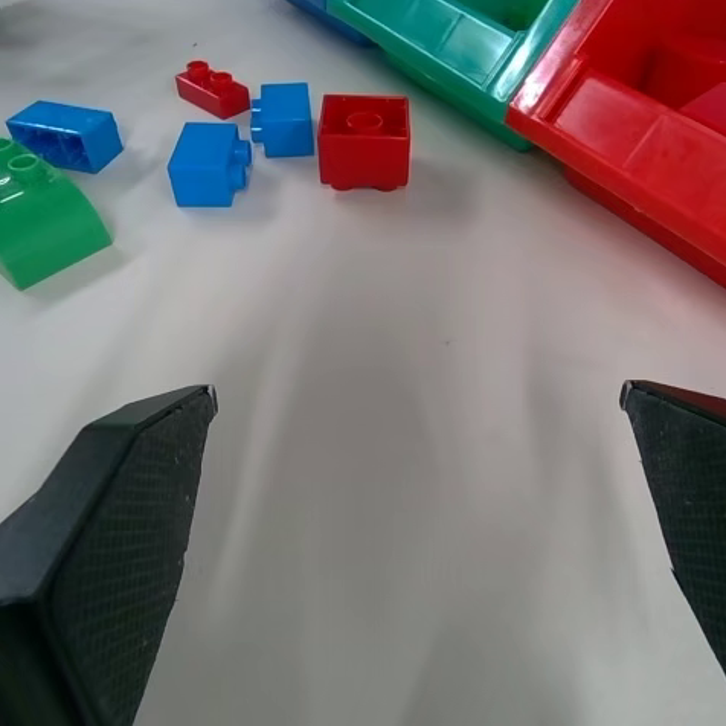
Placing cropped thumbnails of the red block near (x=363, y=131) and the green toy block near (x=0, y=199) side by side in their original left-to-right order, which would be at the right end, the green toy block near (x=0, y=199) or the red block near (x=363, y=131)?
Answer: the red block
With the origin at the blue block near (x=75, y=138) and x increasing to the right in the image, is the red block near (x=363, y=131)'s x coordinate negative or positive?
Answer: positive
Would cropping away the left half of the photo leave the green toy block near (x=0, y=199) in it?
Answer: no
